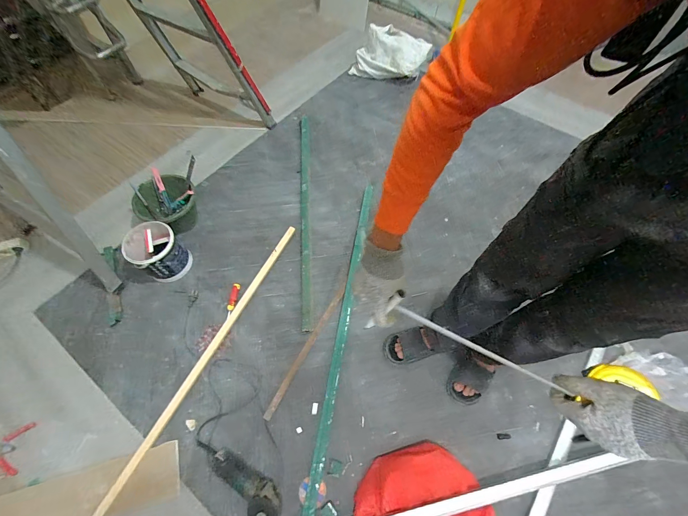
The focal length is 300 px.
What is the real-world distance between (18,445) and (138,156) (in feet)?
4.570

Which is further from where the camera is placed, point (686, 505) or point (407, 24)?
point (407, 24)

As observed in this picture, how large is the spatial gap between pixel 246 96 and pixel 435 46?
46.11 inches

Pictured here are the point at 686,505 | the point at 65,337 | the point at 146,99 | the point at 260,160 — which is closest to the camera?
the point at 686,505

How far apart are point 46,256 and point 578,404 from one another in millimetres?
1911

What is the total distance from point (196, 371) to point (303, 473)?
0.513 meters

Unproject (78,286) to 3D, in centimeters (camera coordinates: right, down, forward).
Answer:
(-113.6, 12.1, 128.6)

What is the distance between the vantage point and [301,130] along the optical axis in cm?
176.3

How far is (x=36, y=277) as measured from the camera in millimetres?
1321

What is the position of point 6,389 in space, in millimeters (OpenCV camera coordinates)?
(-1208, 472, 1079)

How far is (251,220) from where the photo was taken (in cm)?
145.7

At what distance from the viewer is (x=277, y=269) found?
1.309m

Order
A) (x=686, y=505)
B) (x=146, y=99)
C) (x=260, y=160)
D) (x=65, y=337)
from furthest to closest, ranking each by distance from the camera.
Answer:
(x=146, y=99) > (x=260, y=160) > (x=65, y=337) > (x=686, y=505)

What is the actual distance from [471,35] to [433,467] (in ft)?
3.494

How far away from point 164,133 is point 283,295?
123.9 cm

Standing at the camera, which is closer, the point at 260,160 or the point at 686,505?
the point at 686,505

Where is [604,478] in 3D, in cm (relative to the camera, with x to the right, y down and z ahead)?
(84.7, 71.6, 97.8)

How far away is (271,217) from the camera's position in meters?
1.490

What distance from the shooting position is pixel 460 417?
1063 millimetres

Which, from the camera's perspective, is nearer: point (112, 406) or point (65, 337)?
point (112, 406)

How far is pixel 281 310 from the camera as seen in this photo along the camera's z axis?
124.1 centimetres

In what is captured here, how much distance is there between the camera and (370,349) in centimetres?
115.3

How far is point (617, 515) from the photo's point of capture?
952 mm
